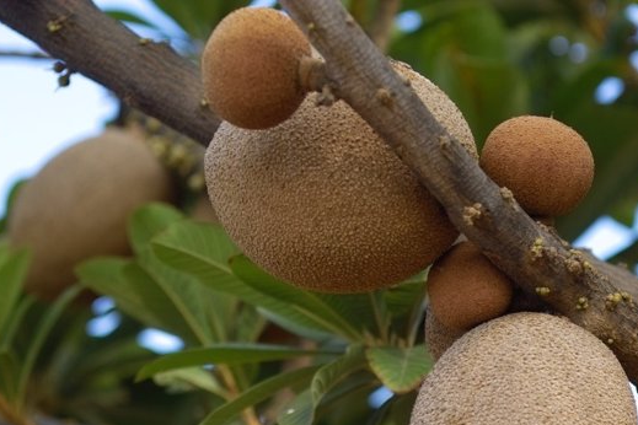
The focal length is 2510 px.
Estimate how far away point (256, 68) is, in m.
1.160
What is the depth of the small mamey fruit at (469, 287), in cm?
125.7
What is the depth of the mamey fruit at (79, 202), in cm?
230.5
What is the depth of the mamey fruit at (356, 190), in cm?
124.7
